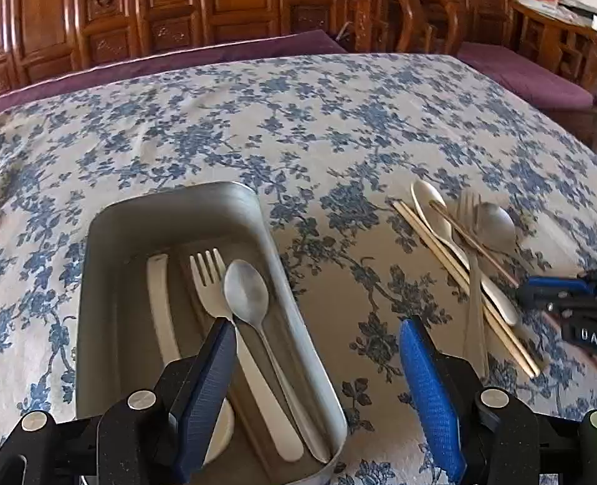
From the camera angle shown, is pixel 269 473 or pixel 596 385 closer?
pixel 269 473

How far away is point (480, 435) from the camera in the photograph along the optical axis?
0.065m

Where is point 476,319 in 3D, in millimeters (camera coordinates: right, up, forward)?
(125, -56, 248)

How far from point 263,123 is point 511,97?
0.453 metres

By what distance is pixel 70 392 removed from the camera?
20.5 cm

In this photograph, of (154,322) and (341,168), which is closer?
(154,322)

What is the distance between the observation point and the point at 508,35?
4.230 feet

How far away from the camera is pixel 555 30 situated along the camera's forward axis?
1048 mm

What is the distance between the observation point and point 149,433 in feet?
0.225

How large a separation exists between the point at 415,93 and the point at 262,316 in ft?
1.519

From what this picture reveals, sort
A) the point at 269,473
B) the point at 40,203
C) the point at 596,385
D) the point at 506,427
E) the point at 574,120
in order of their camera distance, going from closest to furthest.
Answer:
the point at 506,427 → the point at 269,473 → the point at 596,385 → the point at 40,203 → the point at 574,120

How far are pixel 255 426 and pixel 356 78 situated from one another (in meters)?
0.549

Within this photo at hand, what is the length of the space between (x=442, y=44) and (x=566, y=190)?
24.79 inches

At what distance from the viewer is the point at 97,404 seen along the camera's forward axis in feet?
0.551

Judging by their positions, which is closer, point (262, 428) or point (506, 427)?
point (506, 427)

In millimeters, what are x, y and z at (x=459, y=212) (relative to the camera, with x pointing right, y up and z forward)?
(149, 27, 333)

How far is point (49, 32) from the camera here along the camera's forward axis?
0.972 metres

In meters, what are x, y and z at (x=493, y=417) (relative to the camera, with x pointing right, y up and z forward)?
(0.040, -0.037, 0.066)

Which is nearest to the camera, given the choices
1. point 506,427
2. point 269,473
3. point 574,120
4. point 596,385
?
point 506,427

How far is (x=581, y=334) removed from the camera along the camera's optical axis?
0.173 m

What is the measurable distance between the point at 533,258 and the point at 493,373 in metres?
0.130

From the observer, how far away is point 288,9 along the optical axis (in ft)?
3.759

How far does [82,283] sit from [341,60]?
0.616 m
